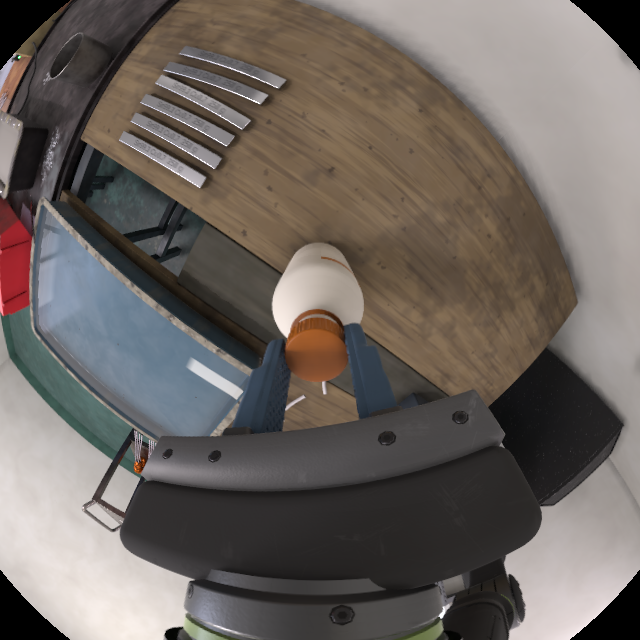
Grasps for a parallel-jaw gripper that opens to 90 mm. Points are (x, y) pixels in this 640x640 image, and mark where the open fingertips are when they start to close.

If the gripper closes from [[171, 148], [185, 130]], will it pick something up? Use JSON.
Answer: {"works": true}

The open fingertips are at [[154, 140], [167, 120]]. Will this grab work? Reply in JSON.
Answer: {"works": true}

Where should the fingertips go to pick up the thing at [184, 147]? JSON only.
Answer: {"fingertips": [[164, 144], [177, 126]]}

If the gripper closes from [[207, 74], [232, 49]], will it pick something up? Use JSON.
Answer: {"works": false, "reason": "blocked"}

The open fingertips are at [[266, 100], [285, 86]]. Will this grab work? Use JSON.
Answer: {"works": false, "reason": "finger_hits_object"}

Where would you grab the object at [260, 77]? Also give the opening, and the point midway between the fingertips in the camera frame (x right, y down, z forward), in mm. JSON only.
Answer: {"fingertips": [[220, 72], [236, 57]], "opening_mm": 33, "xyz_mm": [-129, -359, 190]}

